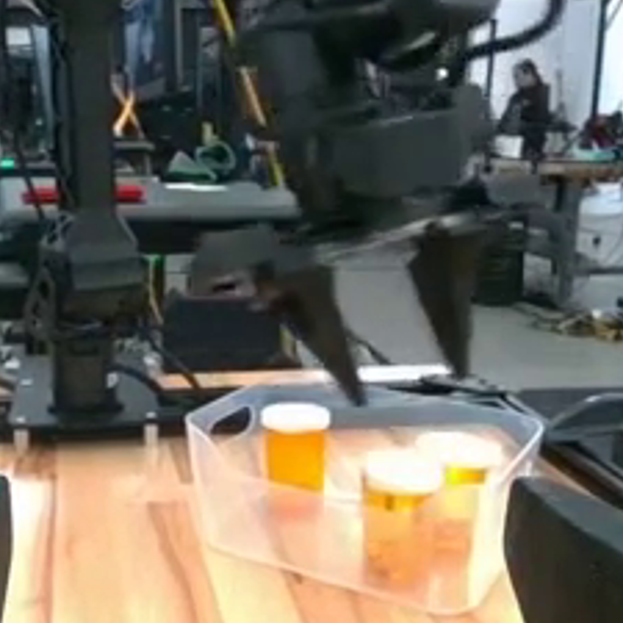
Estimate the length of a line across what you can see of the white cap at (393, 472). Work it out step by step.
Physical size ≈ 4.4 cm
Edge pixels: (364, 472), (441, 472)
Apparent size = 441 - 364 = 77 px
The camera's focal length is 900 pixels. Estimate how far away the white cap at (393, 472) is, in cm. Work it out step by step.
Depth = focal length × physical size / apparent size = 900 × 4.4 / 77 = 51.4 cm
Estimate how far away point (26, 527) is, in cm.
60.3
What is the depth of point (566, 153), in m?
4.540
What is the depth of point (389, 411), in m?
0.749
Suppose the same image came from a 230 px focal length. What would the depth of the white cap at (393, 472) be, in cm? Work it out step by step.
Depth = focal length × physical size / apparent size = 230 × 4.4 / 77 = 13.1 cm
